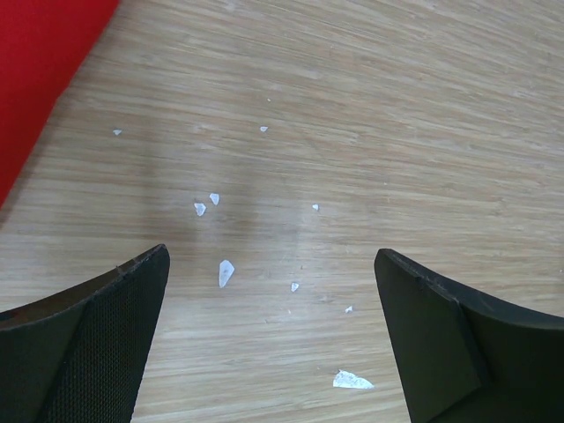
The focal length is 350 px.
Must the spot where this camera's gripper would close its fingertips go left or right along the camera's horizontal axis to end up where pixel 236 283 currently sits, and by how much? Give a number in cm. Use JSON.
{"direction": "left", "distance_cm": 2.5}

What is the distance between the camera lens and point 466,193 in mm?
274

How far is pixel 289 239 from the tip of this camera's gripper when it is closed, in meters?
0.073

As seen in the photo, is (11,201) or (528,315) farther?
(11,201)

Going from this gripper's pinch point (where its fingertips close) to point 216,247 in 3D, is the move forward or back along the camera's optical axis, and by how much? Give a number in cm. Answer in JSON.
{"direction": "forward", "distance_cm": 5.6}

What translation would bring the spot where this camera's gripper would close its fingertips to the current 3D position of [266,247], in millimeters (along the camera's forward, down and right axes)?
(67, 3, -7)

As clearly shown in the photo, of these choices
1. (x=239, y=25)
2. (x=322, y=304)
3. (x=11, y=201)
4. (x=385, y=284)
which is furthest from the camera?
(x=322, y=304)

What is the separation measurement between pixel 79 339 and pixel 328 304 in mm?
176

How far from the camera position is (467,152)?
0.272 metres

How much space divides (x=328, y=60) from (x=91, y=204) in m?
0.166

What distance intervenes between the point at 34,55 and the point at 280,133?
12.7 centimetres

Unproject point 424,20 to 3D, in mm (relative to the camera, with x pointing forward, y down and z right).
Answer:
(249, -140, 103)

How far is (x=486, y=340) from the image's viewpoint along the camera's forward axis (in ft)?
0.240

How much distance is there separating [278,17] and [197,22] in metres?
0.050

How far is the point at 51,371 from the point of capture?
72mm

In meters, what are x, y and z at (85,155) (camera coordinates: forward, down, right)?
(0.178, -0.030, -0.102)

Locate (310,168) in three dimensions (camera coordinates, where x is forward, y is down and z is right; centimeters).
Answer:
(22.4, -2.9, 1.8)

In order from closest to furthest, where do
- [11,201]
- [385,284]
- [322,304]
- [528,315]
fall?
[528,315] → [385,284] → [11,201] → [322,304]

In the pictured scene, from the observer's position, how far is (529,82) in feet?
0.957

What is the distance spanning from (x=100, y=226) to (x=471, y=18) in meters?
0.301

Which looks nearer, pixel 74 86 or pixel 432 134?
pixel 74 86

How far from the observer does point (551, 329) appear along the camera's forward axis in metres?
0.057

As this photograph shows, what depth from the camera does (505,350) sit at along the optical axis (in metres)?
0.067

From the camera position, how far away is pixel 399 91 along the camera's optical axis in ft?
0.802

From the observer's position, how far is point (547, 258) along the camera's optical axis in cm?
31.6

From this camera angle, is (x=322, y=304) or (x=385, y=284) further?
(x=322, y=304)

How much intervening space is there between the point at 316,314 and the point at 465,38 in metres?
0.236
